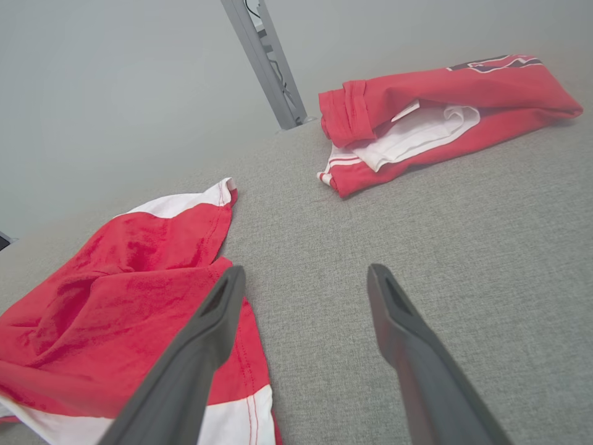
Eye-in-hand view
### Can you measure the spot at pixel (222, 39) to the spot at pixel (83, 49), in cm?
approx. 27.5cm

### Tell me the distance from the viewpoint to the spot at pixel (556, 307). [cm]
approx. 15.1cm

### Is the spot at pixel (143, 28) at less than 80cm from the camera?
yep

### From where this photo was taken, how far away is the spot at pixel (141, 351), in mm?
approx. 209mm

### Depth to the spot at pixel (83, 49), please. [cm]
approx. 60.9cm

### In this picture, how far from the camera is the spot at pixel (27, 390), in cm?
approx. 20.6cm

